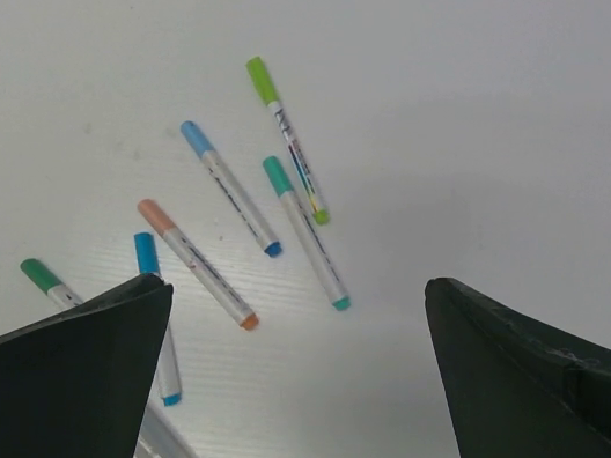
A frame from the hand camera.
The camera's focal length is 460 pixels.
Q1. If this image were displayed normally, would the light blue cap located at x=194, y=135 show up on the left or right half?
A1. Left

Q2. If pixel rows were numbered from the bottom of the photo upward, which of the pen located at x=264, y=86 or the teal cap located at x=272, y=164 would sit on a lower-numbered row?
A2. The teal cap

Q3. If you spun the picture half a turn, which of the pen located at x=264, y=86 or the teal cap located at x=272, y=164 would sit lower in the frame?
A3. The pen

